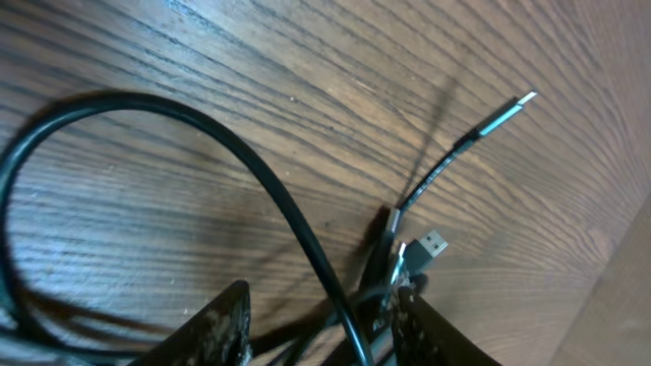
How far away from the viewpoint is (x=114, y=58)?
0.313 feet

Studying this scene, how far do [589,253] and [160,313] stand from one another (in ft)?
2.019

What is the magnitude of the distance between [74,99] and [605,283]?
83.3 centimetres

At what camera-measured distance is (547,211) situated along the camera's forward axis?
341mm

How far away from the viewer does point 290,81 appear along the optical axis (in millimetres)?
129

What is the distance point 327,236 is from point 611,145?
0.402 m

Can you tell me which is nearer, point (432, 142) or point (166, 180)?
point (166, 180)

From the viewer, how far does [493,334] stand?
390mm

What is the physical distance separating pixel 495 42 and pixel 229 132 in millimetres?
164

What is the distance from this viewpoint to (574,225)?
0.413 m

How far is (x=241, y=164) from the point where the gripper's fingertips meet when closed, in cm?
6.3

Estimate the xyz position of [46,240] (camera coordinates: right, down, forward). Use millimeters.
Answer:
(-88, 18, 102)

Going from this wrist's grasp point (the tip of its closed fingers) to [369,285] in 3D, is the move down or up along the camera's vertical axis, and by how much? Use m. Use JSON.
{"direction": "down", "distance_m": 0.022}

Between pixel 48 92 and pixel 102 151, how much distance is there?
0.021 metres

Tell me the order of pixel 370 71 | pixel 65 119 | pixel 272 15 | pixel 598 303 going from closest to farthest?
pixel 65 119
pixel 272 15
pixel 370 71
pixel 598 303

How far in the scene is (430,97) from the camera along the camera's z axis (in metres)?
0.177

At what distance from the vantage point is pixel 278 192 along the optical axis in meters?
0.140

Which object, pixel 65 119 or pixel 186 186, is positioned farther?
pixel 186 186

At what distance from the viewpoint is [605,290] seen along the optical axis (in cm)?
62.2

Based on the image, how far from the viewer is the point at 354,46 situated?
139 millimetres

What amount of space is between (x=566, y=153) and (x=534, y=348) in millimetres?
389

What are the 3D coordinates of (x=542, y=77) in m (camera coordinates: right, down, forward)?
(0.156, -0.077, 0.237)

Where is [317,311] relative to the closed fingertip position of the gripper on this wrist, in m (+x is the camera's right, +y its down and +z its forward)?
(-0.004, 0.039, 0.094)

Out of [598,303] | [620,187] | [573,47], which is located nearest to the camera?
[573,47]

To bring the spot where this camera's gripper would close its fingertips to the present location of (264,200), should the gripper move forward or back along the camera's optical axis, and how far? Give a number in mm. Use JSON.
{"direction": "forward", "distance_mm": 47}

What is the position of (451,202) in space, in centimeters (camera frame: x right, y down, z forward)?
(8.6, 1.3, 22.7)
